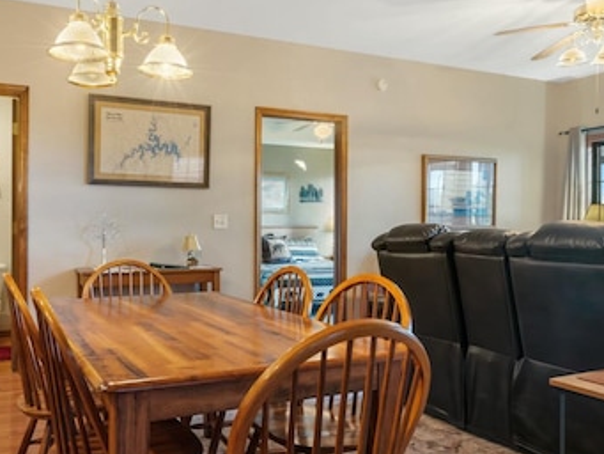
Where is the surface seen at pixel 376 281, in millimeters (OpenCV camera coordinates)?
(253, 194, 2052)

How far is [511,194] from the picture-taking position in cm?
652

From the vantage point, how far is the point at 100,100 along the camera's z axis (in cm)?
405

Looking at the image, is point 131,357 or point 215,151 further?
point 215,151

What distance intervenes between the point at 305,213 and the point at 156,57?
6.25m

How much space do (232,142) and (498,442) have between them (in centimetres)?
293

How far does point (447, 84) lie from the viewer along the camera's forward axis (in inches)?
236

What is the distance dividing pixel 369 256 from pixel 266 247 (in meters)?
2.10

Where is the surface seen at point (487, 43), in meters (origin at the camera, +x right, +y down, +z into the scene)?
(1.63, -1.65, 5.32)

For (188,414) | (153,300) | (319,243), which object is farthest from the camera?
(319,243)

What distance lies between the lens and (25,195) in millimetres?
3755

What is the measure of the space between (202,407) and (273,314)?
912 mm

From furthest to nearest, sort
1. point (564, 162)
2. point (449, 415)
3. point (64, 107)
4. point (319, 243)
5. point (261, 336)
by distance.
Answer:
point (319, 243) > point (564, 162) > point (64, 107) > point (449, 415) > point (261, 336)

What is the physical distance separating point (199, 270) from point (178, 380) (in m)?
2.95

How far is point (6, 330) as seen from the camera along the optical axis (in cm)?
514

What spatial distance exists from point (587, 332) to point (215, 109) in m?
3.14

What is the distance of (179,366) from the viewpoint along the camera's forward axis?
4.42 ft

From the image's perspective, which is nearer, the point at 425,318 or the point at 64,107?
the point at 425,318

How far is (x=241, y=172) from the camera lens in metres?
4.71

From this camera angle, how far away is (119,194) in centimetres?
415

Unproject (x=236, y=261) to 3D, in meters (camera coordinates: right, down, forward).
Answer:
(-0.57, 0.29, 4.68)

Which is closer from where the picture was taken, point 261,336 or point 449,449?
point 261,336

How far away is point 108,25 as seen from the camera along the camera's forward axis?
2.29 meters
